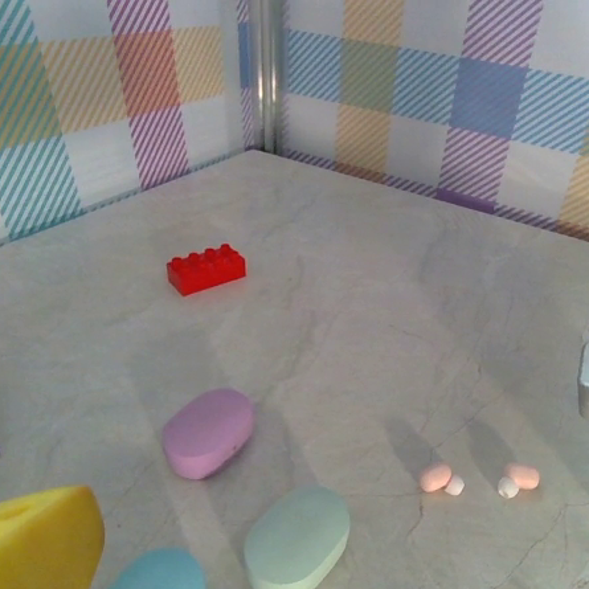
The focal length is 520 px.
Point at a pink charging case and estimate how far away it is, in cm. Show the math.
Pixel: (209, 430)
Endpoints: (170, 464), (246, 398)
Apparent span = √((246 - 170)² + (464 - 398)²) = 101 px
Physical span ≈ 5.8 cm
Depth = focal length × physical span / apparent span = 520 × 5.8 / 101 = 29.9 cm
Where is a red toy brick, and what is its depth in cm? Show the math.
Pixel: (197, 271)
Endpoints: (170, 280), (242, 256)
Apparent span = √((242 - 170)² + (280 - 256)²) = 76 px
Physical span ≈ 6.7 cm
Depth = focal length × physical span / apparent span = 520 × 6.7 / 76 = 45.8 cm
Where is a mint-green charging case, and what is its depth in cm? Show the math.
Pixel: (294, 545)
Endpoints: (264, 513), (329, 572)
Apparent span = √((329 - 264)² + (572 - 513)²) = 88 px
Physical span ≈ 4.3 cm
Depth = focal length × physical span / apparent span = 520 × 4.3 / 88 = 25.4 cm
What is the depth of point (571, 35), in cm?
60.1
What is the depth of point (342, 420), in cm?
35.4
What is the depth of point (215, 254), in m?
0.476
